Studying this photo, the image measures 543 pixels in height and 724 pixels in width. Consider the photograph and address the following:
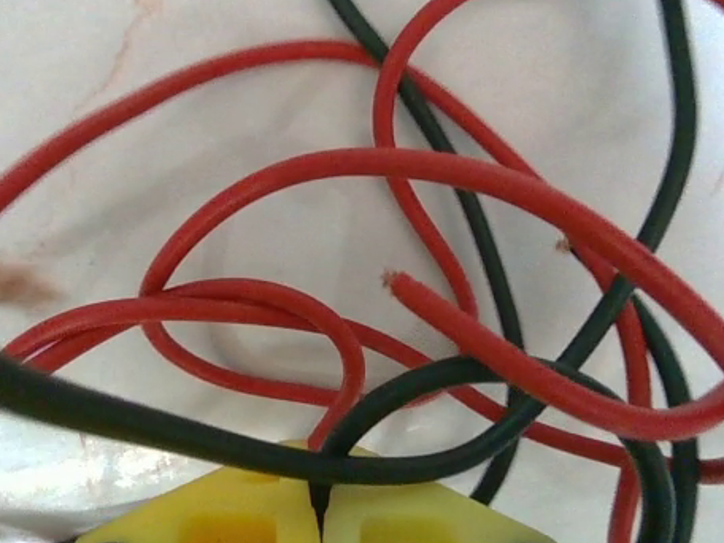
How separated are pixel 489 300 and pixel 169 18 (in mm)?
72

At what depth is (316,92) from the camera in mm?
101

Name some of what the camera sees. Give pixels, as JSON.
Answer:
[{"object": "black cable", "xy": [124, 407]}]

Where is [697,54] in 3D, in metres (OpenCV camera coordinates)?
(0.056, -0.037, 0.108)

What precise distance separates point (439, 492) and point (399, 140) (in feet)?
0.184

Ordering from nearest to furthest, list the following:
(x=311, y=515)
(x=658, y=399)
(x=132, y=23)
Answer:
(x=311, y=515), (x=132, y=23), (x=658, y=399)

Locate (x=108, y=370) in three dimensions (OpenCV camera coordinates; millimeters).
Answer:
(-45, 18, 107)

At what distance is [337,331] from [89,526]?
6.3cm

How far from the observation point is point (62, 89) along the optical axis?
9.5 cm

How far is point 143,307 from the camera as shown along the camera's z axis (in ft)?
0.307

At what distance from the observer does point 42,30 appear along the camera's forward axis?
0.305 feet

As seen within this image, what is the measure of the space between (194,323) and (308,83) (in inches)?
1.78

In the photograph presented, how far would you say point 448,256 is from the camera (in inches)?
4.24

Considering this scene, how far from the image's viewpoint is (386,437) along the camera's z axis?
4.60 inches

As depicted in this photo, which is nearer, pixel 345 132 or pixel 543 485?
pixel 345 132

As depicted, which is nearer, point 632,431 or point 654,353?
point 632,431

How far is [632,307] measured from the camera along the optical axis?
105 mm

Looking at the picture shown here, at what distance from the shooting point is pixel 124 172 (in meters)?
0.100
